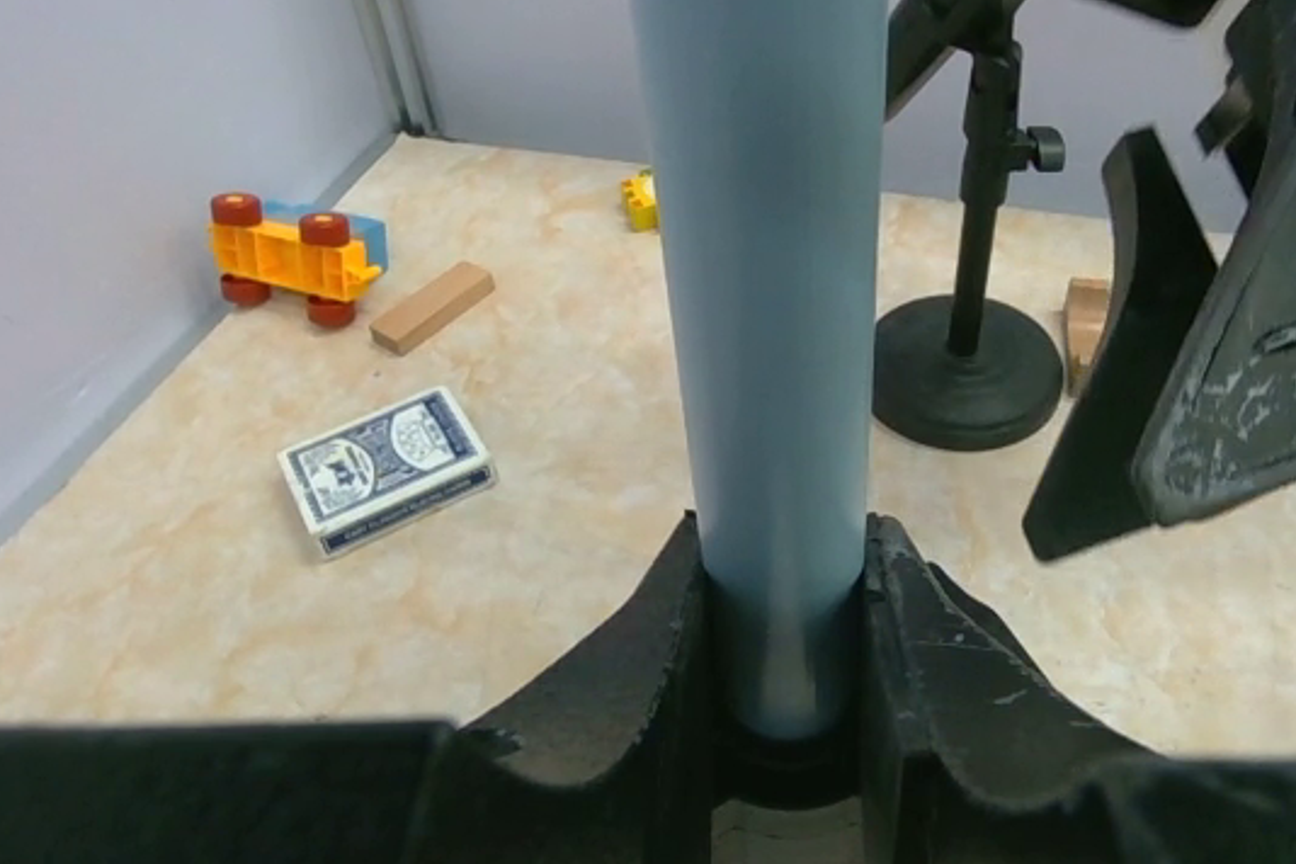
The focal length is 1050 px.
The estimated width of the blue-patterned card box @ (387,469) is 9.0 centimeters.
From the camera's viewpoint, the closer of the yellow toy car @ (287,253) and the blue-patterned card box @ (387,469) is the blue-patterned card box.
